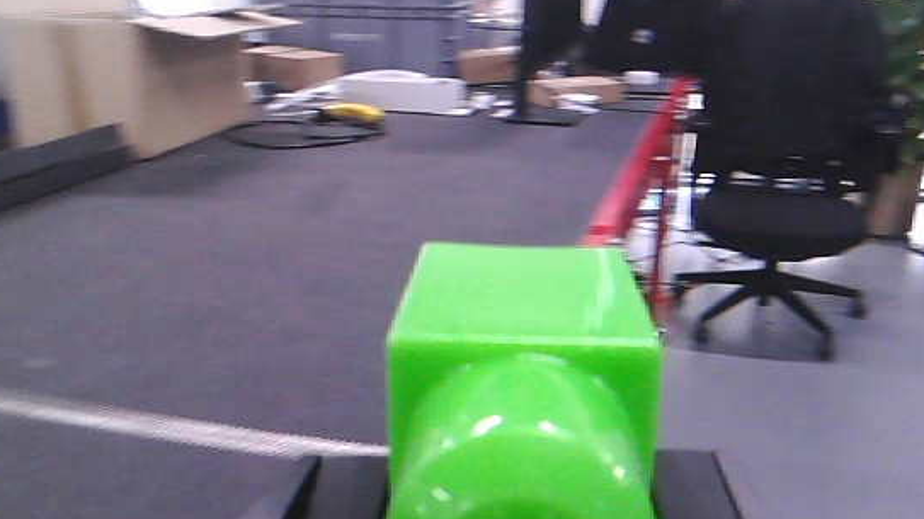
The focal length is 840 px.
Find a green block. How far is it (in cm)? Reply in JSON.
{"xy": [526, 409], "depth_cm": 8.8}
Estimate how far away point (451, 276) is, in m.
0.119
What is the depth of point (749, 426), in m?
2.579
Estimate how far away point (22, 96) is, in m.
1.606
